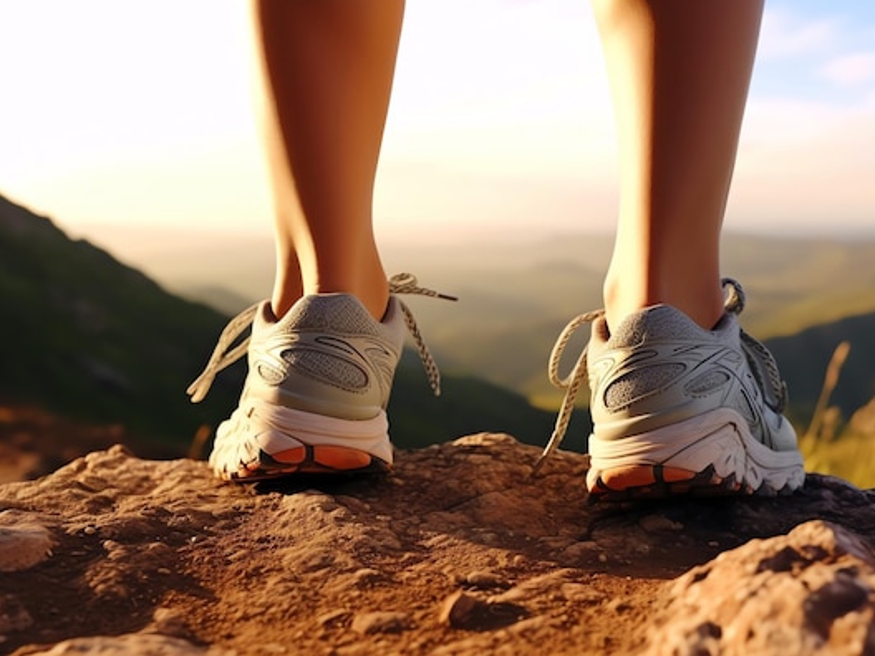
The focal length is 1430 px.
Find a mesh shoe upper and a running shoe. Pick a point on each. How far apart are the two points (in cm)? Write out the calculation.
Mesh shoe upper: at (681, 376), depth ≈ 59.4 cm
Running shoe: at (314, 385), depth ≈ 62.1 cm
Offset in the image plane ≈ 15.7 cm
Depth offset = 62.1 − 59.4 = 2.7 cm
Total distance = √(offset in the image plane² + depth offset²) = √(15.7² + 2.7²) = 15.9 cm
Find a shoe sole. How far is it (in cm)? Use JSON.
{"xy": [691, 463], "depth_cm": 58.7}
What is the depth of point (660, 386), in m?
0.591
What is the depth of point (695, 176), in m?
0.595
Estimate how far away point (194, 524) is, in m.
0.577
